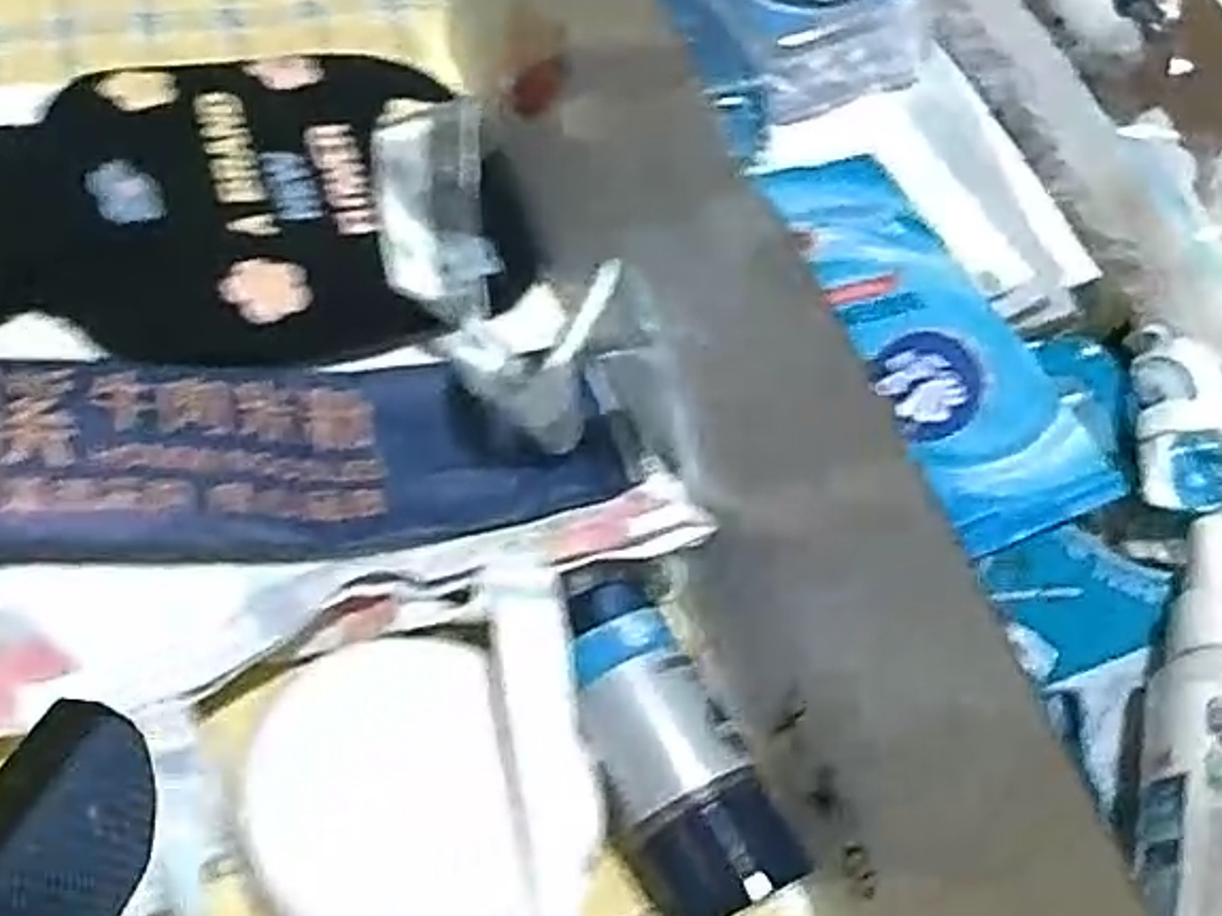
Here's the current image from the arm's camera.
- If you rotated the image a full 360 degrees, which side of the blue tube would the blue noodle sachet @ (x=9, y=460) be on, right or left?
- left
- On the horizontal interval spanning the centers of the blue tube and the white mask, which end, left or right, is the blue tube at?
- right
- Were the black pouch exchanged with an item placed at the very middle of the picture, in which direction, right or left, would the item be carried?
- left
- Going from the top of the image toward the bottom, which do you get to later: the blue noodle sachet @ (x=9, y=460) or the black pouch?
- the blue noodle sachet
